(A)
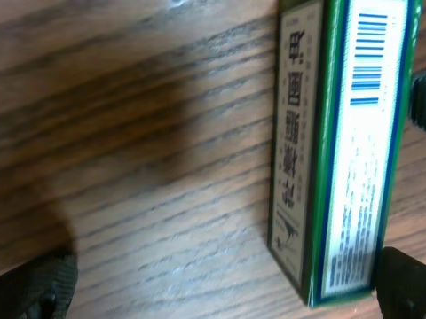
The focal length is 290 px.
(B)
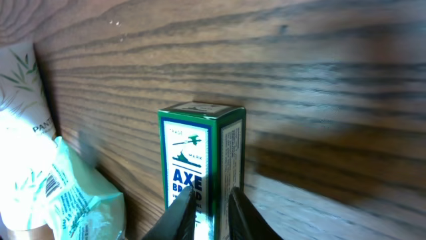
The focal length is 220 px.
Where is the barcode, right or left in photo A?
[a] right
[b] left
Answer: a
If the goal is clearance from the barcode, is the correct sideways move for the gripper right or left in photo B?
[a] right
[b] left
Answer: a
